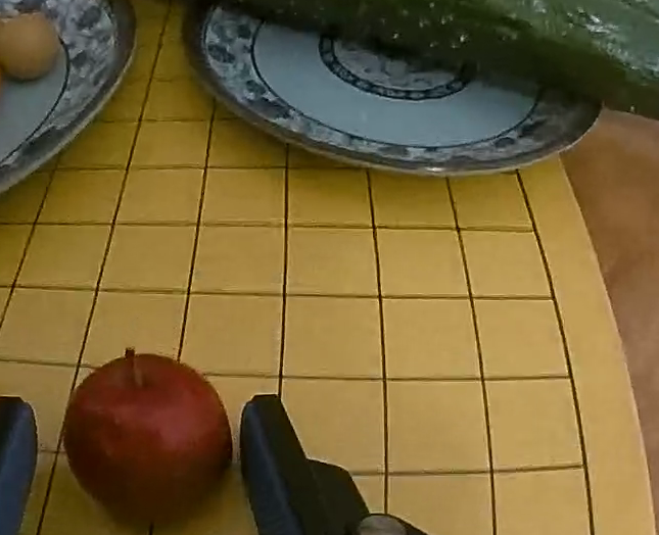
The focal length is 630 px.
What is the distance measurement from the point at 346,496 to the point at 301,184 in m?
0.102

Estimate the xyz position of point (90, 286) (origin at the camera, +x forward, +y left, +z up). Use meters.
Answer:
(0.150, 0.060, -0.005)

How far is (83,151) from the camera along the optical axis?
0.591ft

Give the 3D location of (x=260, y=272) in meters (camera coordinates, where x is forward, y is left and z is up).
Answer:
(0.156, 0.017, -0.001)

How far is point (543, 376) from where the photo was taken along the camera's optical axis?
0.143 m

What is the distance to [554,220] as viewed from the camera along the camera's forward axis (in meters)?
0.173

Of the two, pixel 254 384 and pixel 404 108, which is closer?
pixel 254 384

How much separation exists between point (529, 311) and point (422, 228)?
3.7cm

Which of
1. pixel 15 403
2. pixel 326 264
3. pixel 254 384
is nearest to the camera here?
pixel 15 403

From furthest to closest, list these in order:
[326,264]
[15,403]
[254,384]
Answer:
[326,264] > [254,384] > [15,403]

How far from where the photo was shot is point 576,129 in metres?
0.175

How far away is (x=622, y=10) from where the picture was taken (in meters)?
0.164

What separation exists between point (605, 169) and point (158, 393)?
0.163m

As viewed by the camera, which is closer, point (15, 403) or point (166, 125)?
point (15, 403)

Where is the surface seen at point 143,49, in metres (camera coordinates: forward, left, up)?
(0.215, 0.066, 0.081)

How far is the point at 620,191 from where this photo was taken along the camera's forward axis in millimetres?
192

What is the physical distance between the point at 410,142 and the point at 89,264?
9.7 centimetres

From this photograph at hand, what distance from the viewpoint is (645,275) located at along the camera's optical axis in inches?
6.71

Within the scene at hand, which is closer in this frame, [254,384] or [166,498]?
[166,498]

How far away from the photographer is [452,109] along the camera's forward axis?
0.193 metres

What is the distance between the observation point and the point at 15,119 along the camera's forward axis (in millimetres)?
180

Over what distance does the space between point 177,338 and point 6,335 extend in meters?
0.043

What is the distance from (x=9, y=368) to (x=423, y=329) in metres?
0.099
